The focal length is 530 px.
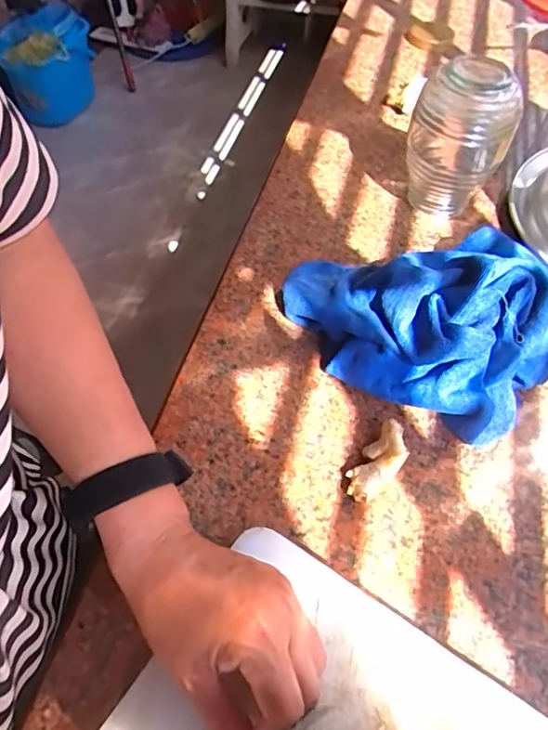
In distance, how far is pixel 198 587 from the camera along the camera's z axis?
0.28 meters

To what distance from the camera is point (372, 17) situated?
0.90 m

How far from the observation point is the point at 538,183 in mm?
632

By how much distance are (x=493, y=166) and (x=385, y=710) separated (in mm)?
508

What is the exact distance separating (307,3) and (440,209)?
234.5cm

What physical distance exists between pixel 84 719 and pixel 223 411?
0.22 m

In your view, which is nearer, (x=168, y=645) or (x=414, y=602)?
(x=168, y=645)

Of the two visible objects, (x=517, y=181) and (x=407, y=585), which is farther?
(x=517, y=181)

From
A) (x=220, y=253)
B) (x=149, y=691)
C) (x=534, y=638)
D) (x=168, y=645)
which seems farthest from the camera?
(x=220, y=253)

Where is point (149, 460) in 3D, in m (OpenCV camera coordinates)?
(-0.072, 0.055, 0.307)

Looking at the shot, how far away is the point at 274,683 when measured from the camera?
10.05 inches

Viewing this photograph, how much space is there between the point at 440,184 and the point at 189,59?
2.45 metres

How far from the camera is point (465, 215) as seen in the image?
0.61 metres

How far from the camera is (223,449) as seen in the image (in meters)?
0.42

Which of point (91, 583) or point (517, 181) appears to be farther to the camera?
point (517, 181)

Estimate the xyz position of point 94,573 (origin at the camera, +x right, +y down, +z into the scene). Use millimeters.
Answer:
(-123, 143, 363)

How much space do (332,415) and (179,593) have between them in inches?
8.13

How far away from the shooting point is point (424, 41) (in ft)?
2.79

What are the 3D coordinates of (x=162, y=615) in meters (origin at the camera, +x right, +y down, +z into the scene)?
(-0.058, 0.130, 0.275)

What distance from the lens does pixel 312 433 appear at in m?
0.43

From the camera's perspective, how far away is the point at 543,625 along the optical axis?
35.6 centimetres

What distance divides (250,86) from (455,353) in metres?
2.60

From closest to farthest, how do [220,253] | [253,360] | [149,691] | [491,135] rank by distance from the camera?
[149,691] < [253,360] < [491,135] < [220,253]
